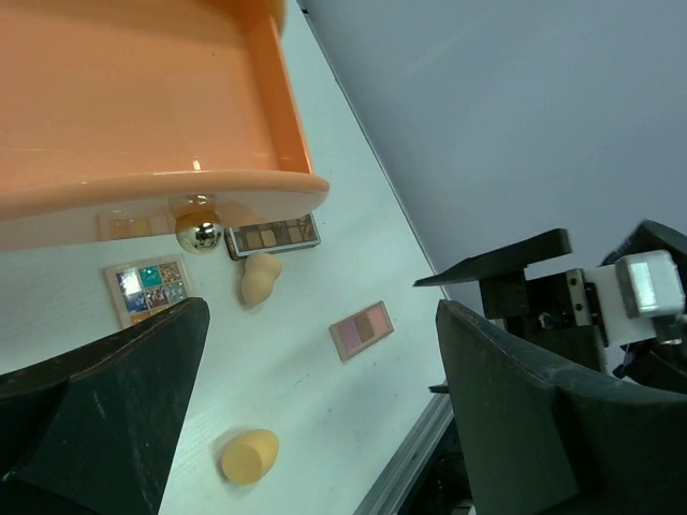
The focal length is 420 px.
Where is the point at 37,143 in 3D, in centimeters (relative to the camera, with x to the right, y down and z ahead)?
(-13.3, -5.3, 18.6)

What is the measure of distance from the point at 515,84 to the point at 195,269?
20.39 inches

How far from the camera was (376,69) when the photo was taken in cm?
71.4

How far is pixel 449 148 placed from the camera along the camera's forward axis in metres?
0.69

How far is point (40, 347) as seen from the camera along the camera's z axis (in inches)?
12.10

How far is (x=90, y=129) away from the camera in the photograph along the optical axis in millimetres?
205

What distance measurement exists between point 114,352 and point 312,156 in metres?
0.52

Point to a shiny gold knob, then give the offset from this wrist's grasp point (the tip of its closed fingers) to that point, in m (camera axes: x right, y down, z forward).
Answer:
[199,230], offset (-0.059, -0.032, 0.050)

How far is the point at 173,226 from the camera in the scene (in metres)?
0.21

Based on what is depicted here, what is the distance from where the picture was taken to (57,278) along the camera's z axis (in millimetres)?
328

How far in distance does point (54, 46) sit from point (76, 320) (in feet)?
0.69

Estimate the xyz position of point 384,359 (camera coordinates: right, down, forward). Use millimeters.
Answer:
(67, 132, 568)

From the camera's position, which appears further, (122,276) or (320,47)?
(320,47)

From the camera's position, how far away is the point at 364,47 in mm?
714

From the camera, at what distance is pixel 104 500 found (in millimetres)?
87

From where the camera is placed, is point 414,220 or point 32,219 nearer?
point 32,219

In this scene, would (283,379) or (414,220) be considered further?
(414,220)

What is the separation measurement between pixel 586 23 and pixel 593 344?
1.503ft
